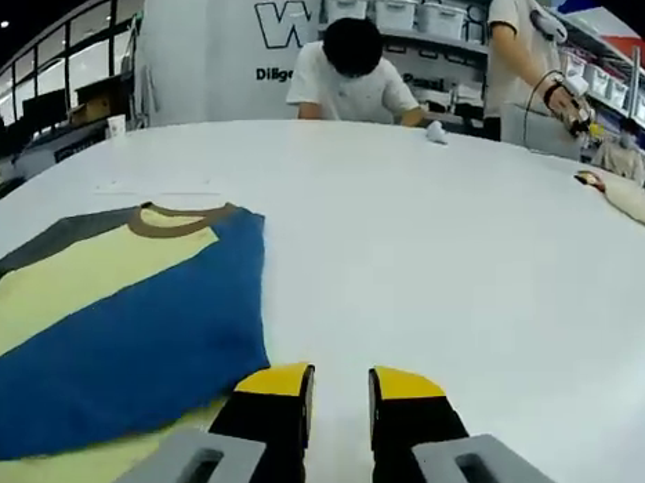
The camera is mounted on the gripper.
### The garment at (101, 338) and pixel (176, 227): distance? (Unit: inches)
6.3 inches.

### how far away is the garment at (101, 338) from the camera in this shot
(Unit: inches)
6.2 inches.

### Going by depth from the camera, is pixel (258, 61) the nearer one relative to pixel (373, 265)? Yes or no?
No.

### Please report the distance between the lens and pixel (386, 3). (Unit: inches)
56.7 inches.

### What's the camera's distance to pixel (176, 227)? (Unit: inches)
11.5 inches.

### I want to know how far pixel (200, 381) is from the camera. (Unit: inches)
5.6 inches.

### Does pixel (196, 319) lie beyond 10 inches of the camera? Yes or no?
No.

